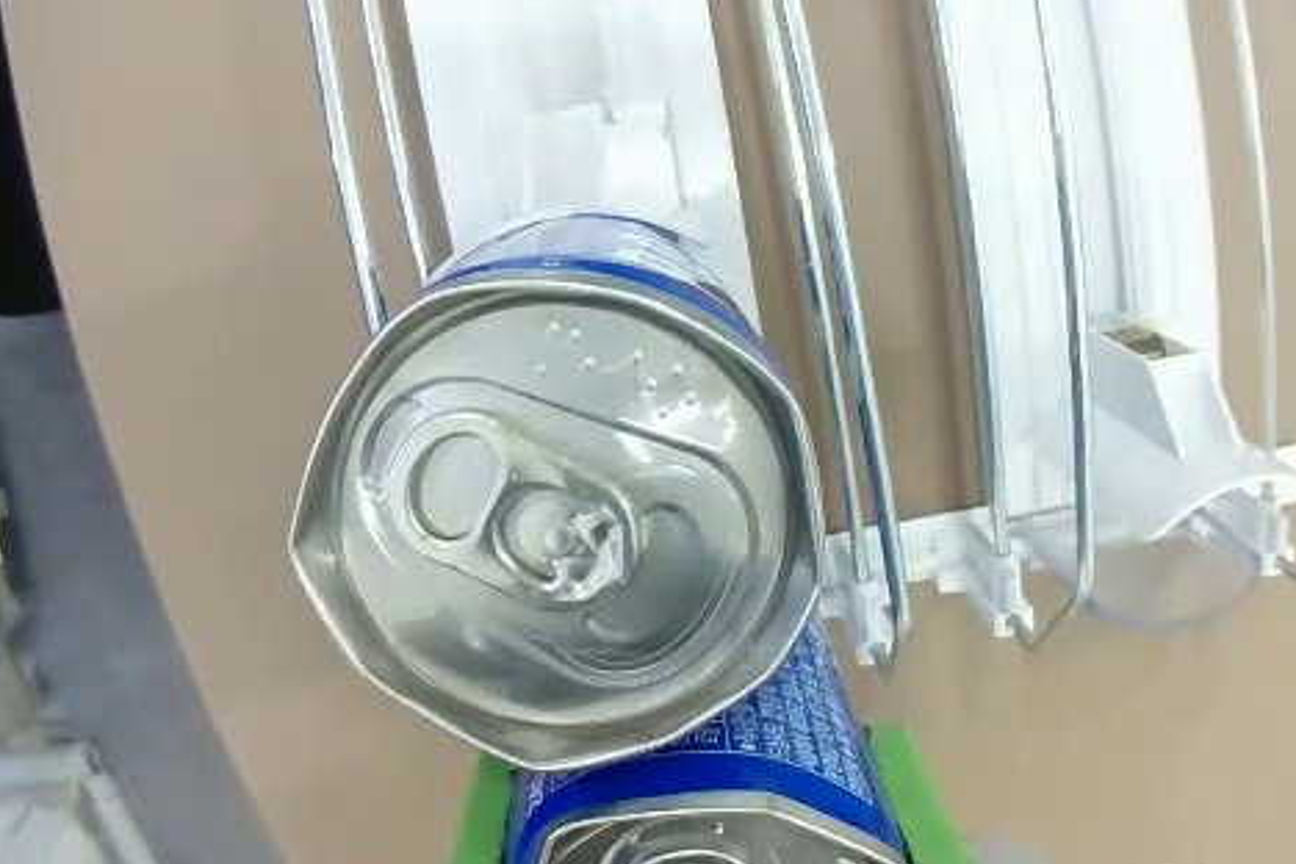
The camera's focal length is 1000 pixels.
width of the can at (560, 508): 5 cm
